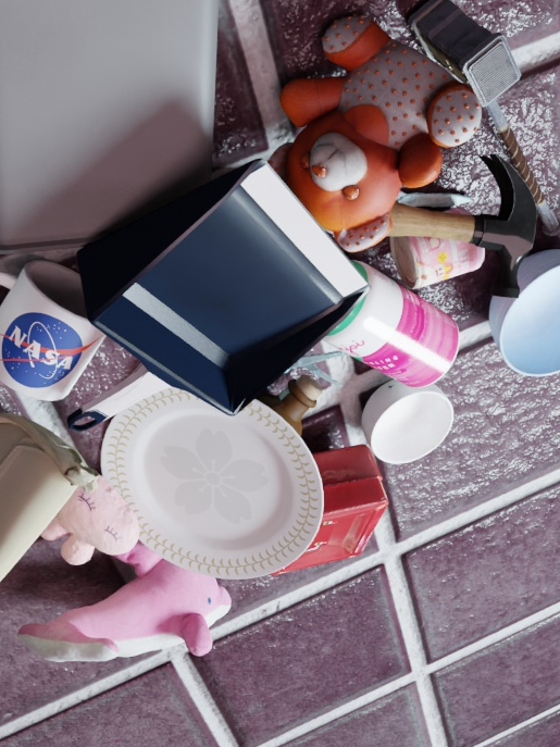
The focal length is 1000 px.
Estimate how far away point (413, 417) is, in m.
1.117
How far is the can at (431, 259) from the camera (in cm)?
100.7
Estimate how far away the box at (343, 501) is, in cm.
114.2
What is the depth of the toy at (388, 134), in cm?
85.5
